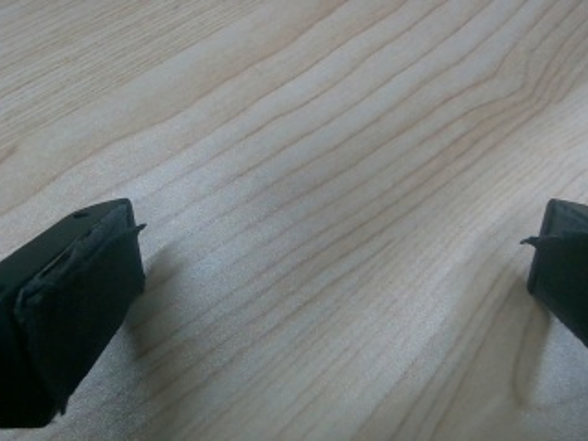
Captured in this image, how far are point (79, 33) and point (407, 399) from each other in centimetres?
14.3

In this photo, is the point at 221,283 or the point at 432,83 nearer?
the point at 221,283

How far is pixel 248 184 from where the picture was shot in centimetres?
10.9

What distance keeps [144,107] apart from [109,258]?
5.9cm

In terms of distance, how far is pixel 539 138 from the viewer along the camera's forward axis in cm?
11.3

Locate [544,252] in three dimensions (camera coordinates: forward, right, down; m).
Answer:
(0.080, 0.052, 0.007)

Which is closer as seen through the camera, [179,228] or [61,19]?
[179,228]

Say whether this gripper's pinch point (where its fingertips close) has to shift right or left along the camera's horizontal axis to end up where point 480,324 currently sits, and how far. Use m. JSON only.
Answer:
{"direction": "right", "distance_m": 0.032}

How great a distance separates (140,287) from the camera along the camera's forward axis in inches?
3.78

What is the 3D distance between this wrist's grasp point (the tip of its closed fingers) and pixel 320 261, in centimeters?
1.5

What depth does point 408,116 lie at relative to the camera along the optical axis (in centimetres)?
11.6

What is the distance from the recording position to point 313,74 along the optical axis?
122 millimetres

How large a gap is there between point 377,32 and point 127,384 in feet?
0.405

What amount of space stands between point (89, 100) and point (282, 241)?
0.238 ft

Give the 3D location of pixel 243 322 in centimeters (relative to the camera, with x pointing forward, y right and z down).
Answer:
(9.6, -1.2, 2.4)

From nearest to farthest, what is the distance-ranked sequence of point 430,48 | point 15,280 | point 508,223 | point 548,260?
point 15,280 → point 548,260 → point 508,223 → point 430,48

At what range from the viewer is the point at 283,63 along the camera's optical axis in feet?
0.406

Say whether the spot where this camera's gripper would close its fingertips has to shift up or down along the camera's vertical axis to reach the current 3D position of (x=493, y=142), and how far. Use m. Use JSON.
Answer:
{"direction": "up", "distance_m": 0.025}

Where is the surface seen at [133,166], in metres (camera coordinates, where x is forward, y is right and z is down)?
(0.111, -0.044, -0.015)

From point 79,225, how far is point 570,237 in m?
0.091

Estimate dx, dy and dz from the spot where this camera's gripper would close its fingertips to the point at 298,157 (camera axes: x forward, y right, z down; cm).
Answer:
(0.1, -1.2, -2.0)

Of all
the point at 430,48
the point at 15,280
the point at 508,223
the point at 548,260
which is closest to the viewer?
the point at 15,280

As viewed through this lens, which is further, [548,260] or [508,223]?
[508,223]

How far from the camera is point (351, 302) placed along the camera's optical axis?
3.82 inches

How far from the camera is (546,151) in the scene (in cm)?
11.2

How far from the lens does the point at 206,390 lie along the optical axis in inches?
3.56

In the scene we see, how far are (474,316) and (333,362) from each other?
36mm
